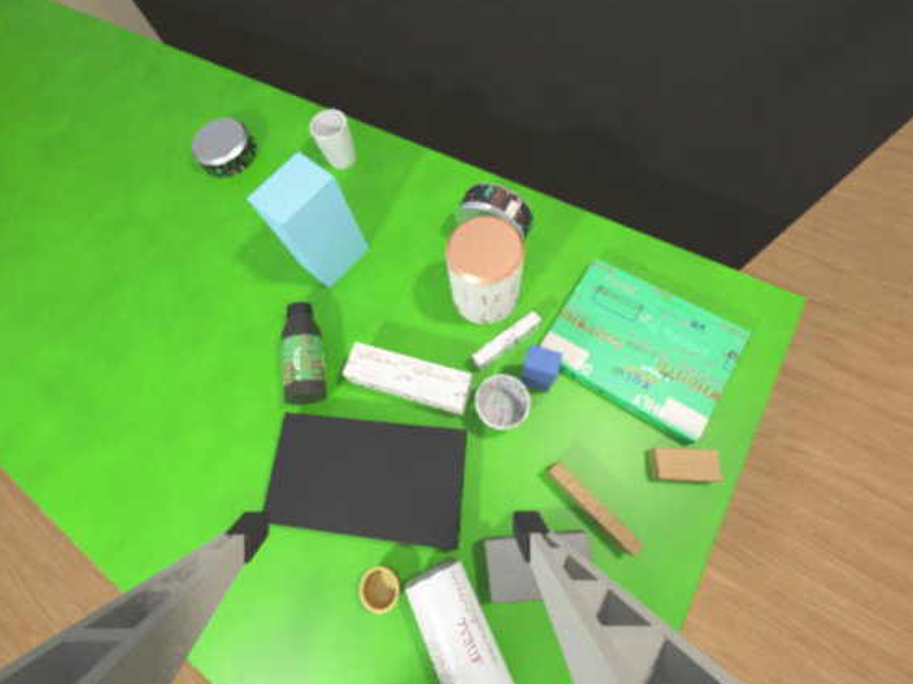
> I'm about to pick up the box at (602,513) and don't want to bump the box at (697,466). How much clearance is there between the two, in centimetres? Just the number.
5
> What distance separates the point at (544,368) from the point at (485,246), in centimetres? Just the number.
12
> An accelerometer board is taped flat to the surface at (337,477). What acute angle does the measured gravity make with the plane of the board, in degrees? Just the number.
90
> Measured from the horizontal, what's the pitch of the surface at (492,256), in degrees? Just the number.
0
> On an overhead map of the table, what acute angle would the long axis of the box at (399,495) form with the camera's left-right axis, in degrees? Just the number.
5
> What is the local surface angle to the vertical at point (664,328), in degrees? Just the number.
90
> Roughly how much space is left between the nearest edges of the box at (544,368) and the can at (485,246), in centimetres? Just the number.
6
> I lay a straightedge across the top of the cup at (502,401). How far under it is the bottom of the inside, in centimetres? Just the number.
4
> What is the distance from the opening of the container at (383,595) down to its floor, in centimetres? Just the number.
2
